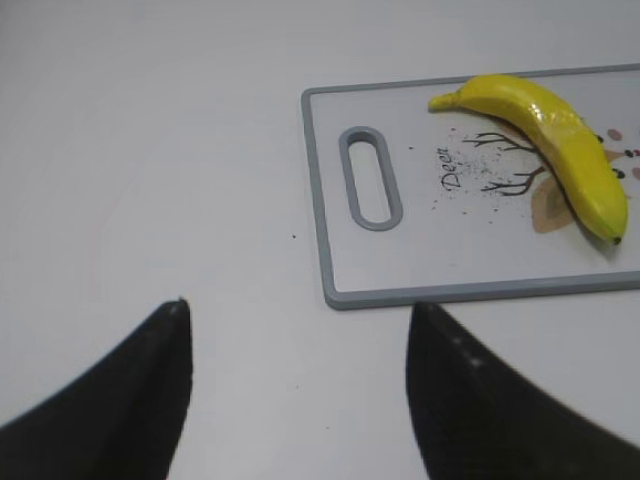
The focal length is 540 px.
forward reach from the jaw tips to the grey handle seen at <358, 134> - 13.9 inches.
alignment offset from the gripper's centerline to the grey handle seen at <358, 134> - Right 2.2 inches, then down 1.5 inches.
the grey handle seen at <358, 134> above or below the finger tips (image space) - Above.
